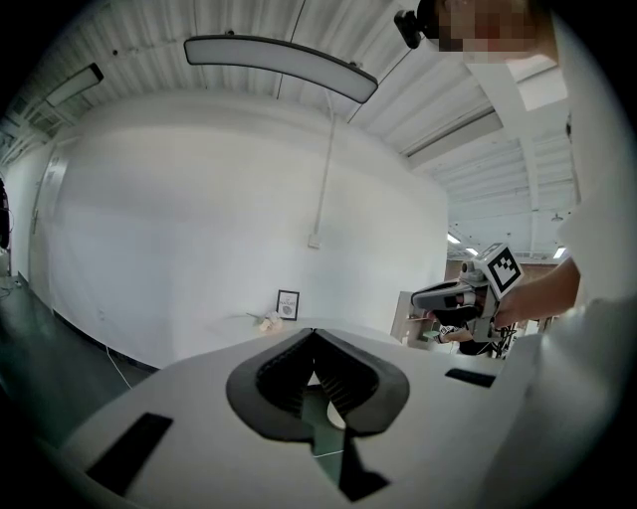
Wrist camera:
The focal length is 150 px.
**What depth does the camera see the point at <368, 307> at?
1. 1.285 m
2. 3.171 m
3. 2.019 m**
1

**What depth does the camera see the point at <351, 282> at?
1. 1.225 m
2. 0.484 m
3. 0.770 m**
1

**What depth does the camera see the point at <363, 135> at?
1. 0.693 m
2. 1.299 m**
2

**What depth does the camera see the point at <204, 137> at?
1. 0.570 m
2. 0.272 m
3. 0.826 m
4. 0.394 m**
3

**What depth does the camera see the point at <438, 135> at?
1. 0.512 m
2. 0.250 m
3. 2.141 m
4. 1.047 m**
4

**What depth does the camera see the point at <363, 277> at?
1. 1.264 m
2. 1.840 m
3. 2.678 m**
1

